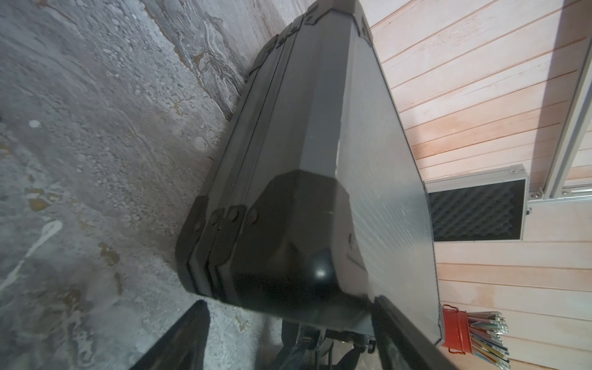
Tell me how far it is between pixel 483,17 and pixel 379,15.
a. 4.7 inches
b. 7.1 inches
b
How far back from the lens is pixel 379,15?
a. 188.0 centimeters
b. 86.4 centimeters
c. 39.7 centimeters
c
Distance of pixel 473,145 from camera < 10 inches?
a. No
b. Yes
a
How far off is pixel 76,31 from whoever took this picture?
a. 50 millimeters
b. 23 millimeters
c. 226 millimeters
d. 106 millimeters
d
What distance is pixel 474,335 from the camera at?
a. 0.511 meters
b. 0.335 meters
a
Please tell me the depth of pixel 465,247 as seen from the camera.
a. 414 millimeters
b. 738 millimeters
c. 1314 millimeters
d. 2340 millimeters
b
